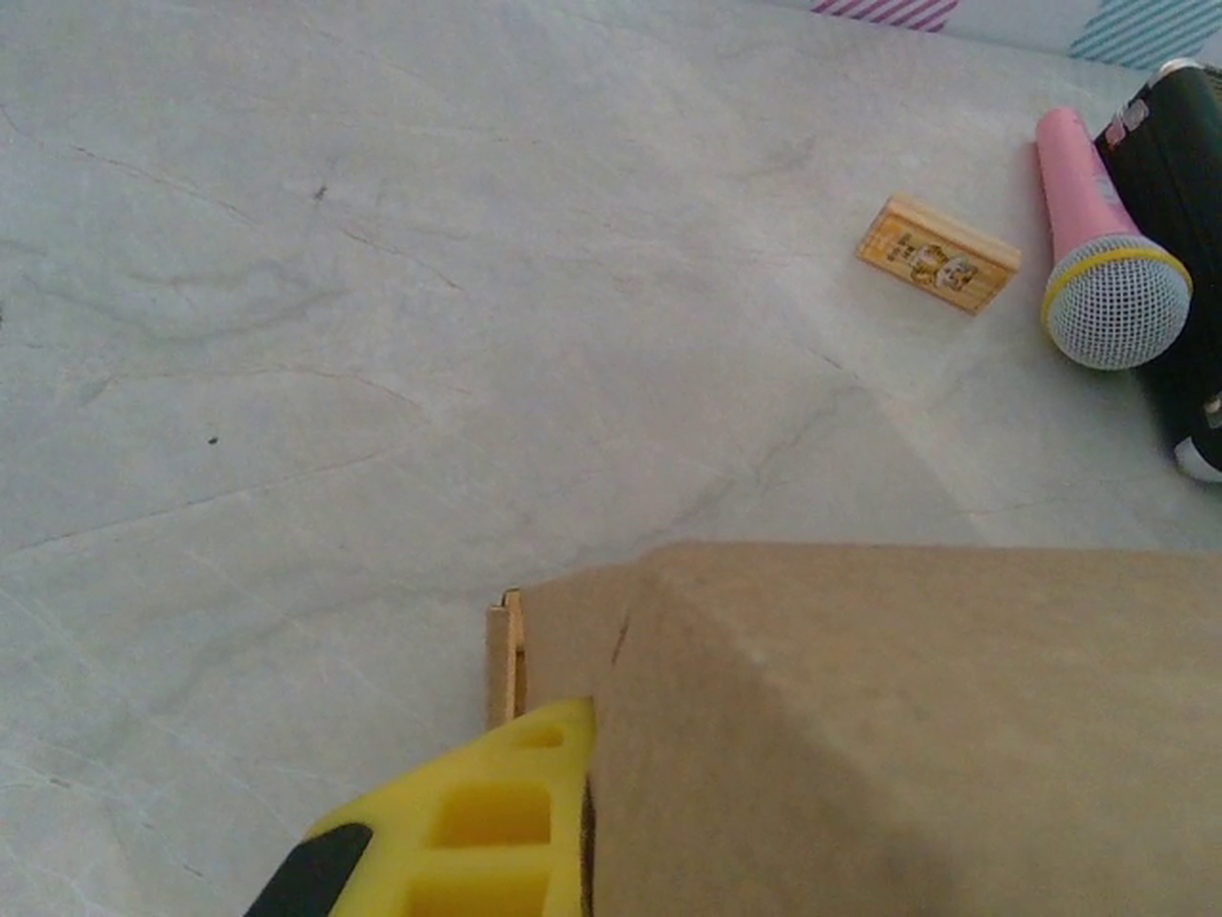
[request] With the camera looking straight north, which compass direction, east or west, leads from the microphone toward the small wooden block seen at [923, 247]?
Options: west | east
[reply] west
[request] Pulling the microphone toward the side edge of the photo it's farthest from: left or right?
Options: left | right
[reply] left
